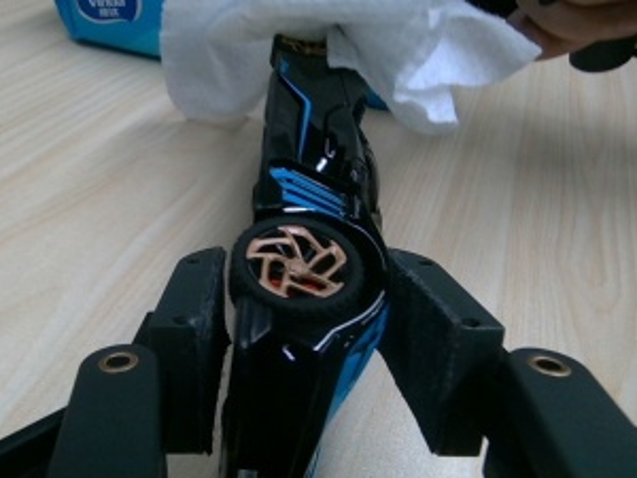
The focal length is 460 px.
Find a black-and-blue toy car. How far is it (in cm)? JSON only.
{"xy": [311, 213], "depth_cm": 9.3}
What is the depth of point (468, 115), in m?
0.259
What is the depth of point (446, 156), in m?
0.227
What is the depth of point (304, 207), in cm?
9.4
